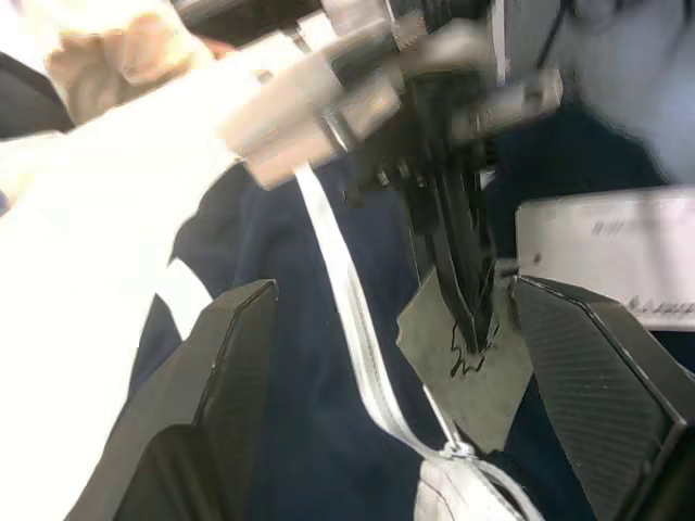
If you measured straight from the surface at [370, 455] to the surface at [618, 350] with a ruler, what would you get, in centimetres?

12.1 cm.

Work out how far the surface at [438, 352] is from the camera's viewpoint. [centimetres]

15.8 cm.

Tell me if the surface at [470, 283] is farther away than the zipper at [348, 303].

No.

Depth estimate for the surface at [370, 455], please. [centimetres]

16.5 cm.

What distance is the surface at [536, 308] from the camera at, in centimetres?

9.3 cm.

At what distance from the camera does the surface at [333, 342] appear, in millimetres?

203 mm.

